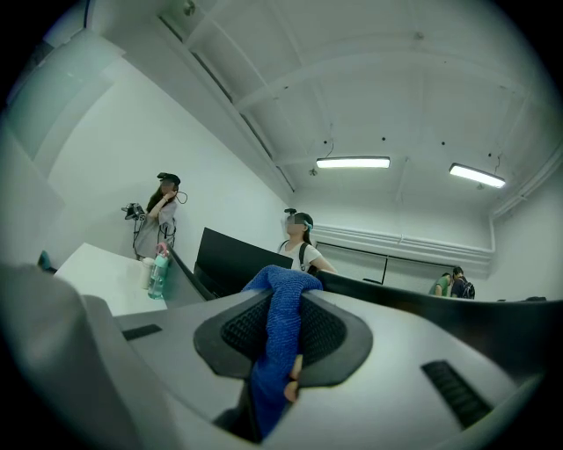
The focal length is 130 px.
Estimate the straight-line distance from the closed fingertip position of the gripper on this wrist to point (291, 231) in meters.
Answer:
0.936

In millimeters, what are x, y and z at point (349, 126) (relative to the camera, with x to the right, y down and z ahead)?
(1078, -1637, 1788)

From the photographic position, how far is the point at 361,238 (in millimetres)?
2588

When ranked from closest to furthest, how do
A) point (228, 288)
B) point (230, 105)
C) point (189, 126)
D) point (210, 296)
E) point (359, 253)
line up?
point (210, 296), point (228, 288), point (189, 126), point (230, 105), point (359, 253)

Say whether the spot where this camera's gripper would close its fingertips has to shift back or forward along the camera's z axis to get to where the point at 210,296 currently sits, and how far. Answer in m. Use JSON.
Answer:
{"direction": "forward", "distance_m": 0.278}

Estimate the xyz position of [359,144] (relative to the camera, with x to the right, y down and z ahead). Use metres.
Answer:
(1.353, -1.452, 2.021)

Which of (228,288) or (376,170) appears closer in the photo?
(228,288)

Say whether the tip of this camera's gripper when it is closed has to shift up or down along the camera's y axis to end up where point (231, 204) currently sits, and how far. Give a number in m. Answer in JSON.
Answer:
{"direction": "up", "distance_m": 0.380}

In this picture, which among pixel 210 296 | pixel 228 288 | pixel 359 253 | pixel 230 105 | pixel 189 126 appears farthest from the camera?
pixel 359 253

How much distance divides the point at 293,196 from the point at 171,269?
11.818ft

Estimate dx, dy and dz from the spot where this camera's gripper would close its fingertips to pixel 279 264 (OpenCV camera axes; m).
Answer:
(-0.013, 0.091, 0.363)

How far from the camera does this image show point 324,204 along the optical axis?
3.282 m

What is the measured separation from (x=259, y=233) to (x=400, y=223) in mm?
2942

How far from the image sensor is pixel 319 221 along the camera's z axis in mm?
3206

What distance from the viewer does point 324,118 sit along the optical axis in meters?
1.797

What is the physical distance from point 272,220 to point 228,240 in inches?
95.85

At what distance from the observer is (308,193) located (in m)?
3.644

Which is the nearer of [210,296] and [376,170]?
[210,296]

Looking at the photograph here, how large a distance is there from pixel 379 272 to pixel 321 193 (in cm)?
236.9

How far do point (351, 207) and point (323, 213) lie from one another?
686mm

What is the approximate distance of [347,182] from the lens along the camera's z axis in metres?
2.908

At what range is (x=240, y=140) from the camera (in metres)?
2.201

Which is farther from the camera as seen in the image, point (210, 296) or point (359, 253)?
point (359, 253)

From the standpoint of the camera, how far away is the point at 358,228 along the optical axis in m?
2.512

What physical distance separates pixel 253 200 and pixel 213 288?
2098 mm

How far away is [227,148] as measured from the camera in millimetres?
1909

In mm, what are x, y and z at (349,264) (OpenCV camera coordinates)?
(1515, 953, 2863)
